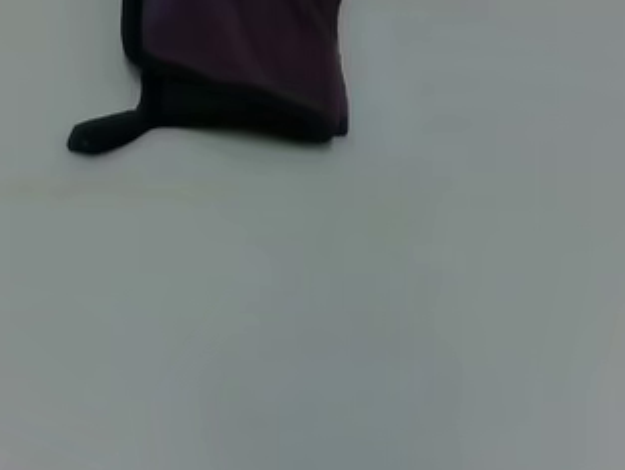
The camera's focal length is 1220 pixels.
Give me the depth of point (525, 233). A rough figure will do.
about 22 inches
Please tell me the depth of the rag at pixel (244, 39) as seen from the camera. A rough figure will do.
about 23 inches
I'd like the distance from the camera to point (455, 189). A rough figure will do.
about 23 inches
